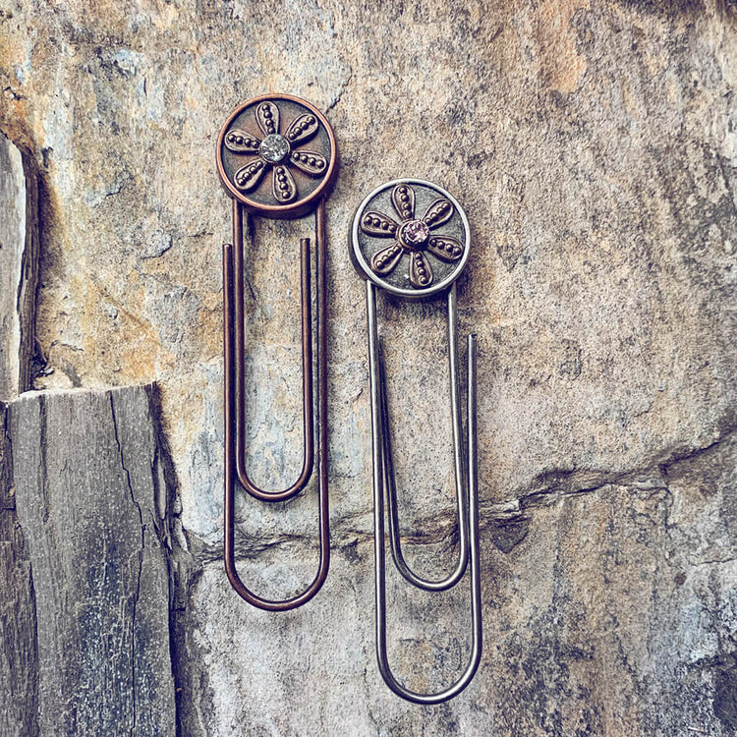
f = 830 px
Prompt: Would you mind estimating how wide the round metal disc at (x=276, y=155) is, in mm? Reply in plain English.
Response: The real-world width of the round metal disc at (x=276, y=155) is close to 22 millimetres.

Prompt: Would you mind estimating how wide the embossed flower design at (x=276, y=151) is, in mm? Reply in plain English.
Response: The real-world width of the embossed flower design at (x=276, y=151) is close to 17 millimetres.

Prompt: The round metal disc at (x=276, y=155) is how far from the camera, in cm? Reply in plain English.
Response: The estimated depth of the round metal disc at (x=276, y=155) from the camera is 14.9 centimetres.

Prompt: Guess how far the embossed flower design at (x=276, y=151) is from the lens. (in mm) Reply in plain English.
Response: The embossed flower design at (x=276, y=151) lies at roughly 149 millimetres from the camera.

